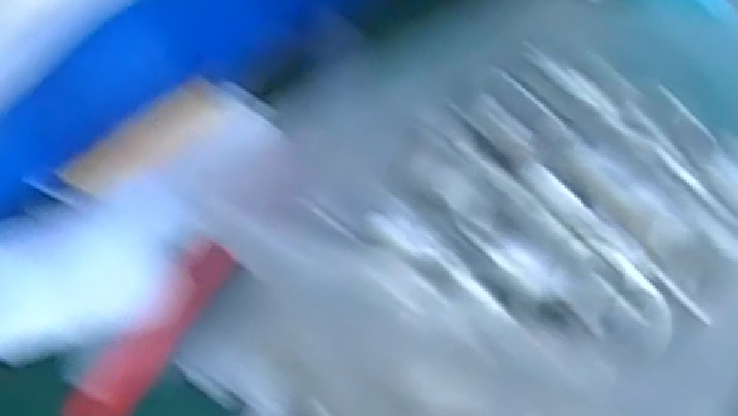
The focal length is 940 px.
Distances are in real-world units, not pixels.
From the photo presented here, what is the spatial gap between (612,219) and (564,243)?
1.7cm

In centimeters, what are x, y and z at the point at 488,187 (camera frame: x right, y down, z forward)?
(3.9, -0.7, 30.5)

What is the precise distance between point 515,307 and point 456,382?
29mm

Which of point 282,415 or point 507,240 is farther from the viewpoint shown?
point 282,415

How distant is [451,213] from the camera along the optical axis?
0.302 m

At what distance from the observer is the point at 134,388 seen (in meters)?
0.378

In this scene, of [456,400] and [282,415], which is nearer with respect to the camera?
[456,400]

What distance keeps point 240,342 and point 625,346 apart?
15.6cm

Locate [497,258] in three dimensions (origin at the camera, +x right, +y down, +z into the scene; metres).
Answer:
(0.040, 0.016, 0.295)

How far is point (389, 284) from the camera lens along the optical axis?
304 millimetres

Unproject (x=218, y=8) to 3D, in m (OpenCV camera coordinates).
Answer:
(-0.068, -0.090, 0.430)

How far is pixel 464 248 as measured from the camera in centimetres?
29.8

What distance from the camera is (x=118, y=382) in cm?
37.7

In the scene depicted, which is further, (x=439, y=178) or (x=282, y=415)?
(x=282, y=415)

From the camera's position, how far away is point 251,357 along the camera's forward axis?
36.9 centimetres

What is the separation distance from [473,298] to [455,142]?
5.5 cm

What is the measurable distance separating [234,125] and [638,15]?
20.3 cm

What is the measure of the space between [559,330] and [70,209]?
0.232 m

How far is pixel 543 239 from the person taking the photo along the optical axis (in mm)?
296

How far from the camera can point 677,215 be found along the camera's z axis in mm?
281

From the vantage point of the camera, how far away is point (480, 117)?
326 millimetres
